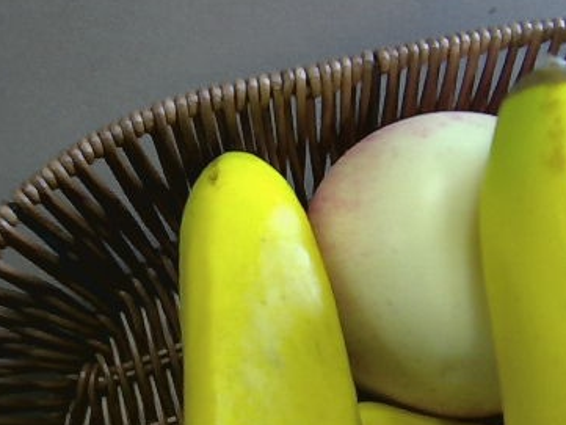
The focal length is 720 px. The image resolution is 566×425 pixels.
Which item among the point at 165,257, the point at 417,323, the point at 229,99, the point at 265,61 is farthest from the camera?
the point at 265,61

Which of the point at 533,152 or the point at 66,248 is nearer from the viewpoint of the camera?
the point at 533,152

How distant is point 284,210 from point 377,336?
38 mm

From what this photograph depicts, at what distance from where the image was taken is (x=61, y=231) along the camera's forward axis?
0.657ft

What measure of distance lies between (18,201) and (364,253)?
91mm

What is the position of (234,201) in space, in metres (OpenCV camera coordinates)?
(-0.012, -0.003, 0.175)

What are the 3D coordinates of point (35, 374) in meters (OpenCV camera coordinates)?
(-0.074, 0.048, 0.208)

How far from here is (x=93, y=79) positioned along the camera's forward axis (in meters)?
0.24

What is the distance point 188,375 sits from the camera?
0.513 feet

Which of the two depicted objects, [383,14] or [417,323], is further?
[383,14]

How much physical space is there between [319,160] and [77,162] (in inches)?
2.94

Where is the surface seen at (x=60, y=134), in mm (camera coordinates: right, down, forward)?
(-74, -26, 239)

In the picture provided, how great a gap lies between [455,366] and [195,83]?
131 millimetres

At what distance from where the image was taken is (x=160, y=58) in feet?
0.82

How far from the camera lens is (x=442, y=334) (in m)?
0.17

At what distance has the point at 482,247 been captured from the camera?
16.1cm

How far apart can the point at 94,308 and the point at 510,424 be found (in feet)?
0.41

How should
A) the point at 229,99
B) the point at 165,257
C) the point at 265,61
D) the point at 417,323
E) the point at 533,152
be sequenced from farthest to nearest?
the point at 265,61 > the point at 165,257 > the point at 229,99 > the point at 417,323 > the point at 533,152

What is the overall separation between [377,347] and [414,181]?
41 millimetres

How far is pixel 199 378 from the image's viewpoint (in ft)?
0.50

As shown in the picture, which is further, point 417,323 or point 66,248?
point 66,248

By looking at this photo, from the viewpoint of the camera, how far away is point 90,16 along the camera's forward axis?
0.810 ft

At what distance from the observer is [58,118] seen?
0.787ft
